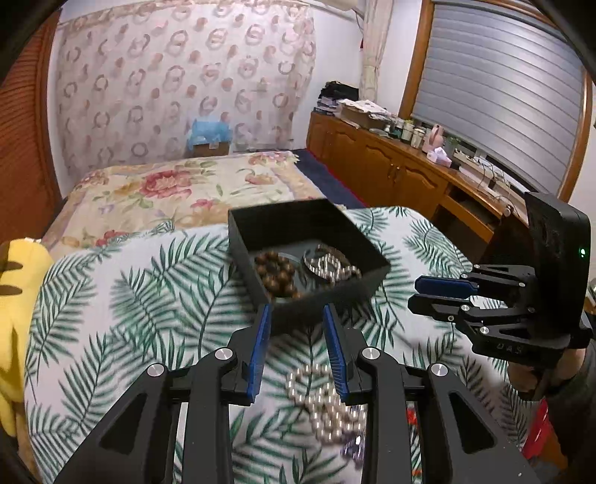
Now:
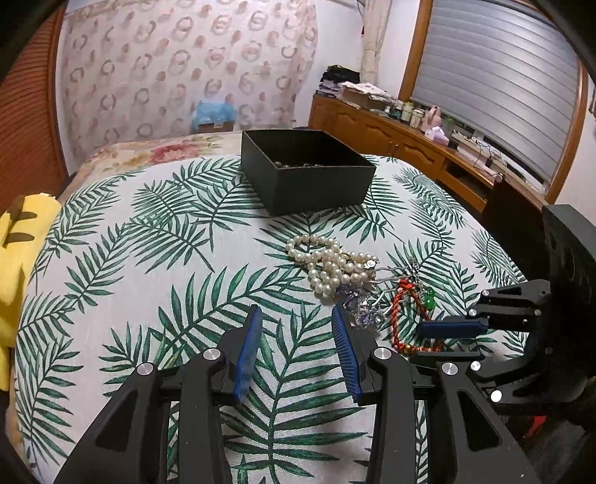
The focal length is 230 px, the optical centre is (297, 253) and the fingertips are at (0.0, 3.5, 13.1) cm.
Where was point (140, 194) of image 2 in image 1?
[118, 289]
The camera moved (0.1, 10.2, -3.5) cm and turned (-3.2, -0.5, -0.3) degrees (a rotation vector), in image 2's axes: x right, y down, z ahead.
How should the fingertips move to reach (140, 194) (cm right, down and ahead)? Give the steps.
Same point in image 1: (118, 289)
Lens distortion: too large to triangulate
Depth ≈ 23.3 cm
Right of the camera ≈ -19.8 cm
Down from the camera ≈ -7.5 cm
From the fingertips = (right, down, depth) - fingertips = (-19.8, -7.5, 23.3) - (0.0, 3.5, 13.1) = (-19.8, -11.0, 10.2) cm
Between the fingers? no
